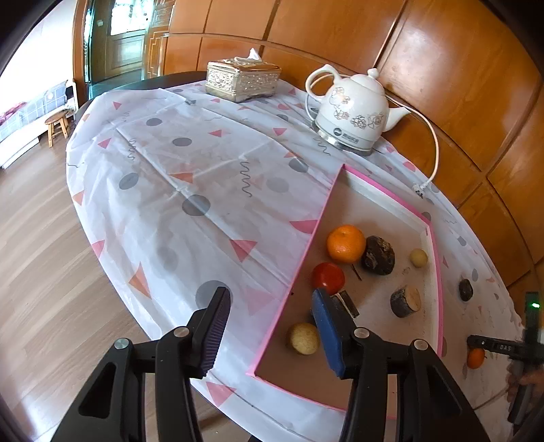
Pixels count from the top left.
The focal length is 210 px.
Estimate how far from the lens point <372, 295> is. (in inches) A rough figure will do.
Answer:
8 in
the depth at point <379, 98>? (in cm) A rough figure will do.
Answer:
31 cm
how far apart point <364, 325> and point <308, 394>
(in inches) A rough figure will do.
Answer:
3 in
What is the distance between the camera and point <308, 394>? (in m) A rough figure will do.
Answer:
0.13 m
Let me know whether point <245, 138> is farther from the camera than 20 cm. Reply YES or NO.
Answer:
YES
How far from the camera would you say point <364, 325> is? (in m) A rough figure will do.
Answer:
0.18 m
